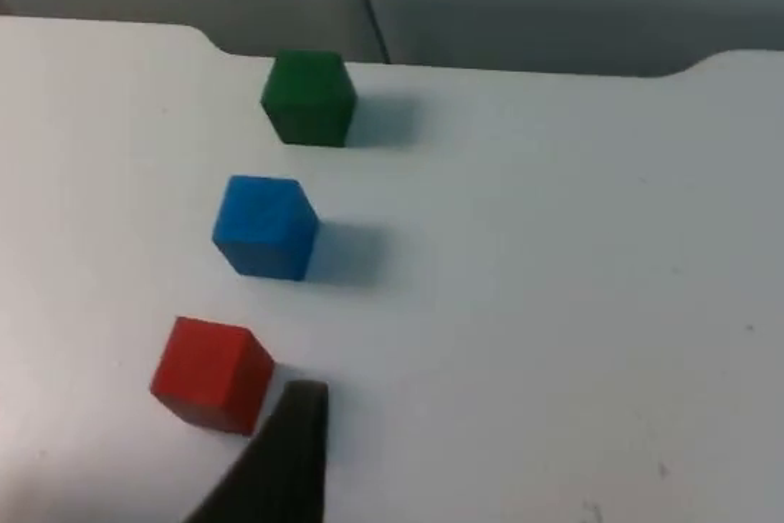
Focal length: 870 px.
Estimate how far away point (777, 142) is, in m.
0.56
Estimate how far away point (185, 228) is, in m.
0.64
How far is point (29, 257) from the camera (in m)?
0.66
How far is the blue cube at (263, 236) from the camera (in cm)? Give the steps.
Real size ≈ 6.7 cm
Edge pixels: (260, 275), (270, 178)
Size in pixels = sqrt((270 - 260)^2 + (275 - 178)^2) = 98 px
Depth = focal length * real size / size in pixels = 870 * 6.7 / 98 = 59.5 cm
